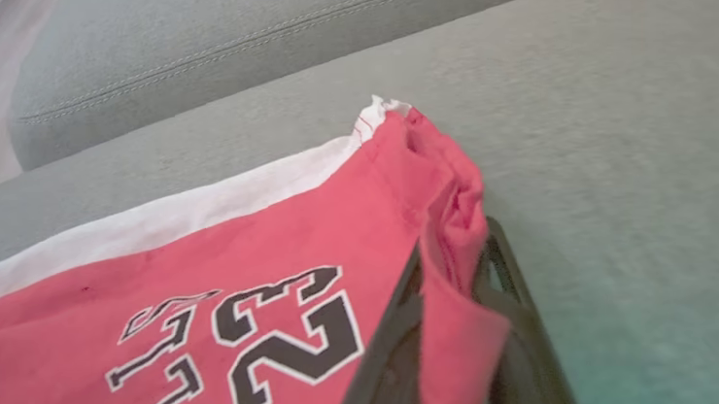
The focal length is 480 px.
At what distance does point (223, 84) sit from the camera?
42.3 centimetres

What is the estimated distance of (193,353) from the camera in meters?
0.121

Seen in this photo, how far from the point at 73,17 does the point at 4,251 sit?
33.1 cm

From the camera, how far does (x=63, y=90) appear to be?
0.450m

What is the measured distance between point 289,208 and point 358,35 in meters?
0.278

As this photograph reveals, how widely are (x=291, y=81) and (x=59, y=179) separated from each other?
0.133 m

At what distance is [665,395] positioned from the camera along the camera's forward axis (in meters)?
0.111

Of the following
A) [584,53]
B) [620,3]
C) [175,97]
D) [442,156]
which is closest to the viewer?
[442,156]

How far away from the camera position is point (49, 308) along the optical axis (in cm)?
16.2

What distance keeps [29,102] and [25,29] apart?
1476 millimetres

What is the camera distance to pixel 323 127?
0.235 meters

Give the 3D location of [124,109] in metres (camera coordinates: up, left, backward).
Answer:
(0.077, 0.191, -0.439)

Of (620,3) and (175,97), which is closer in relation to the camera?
(620,3)

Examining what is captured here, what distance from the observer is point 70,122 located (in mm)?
449

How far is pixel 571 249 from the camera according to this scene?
0.475 ft

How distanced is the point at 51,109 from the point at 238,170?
307 mm

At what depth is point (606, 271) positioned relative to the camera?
136 mm

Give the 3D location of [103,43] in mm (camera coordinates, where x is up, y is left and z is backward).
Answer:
(136, 215, -453)

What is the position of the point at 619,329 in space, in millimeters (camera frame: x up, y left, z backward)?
(-36, -73, -125)

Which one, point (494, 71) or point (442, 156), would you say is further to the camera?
point (494, 71)

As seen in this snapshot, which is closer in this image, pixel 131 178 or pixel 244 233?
pixel 244 233

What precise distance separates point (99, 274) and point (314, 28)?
0.951ft

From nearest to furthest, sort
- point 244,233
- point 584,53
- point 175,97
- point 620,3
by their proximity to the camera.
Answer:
point 244,233, point 584,53, point 620,3, point 175,97
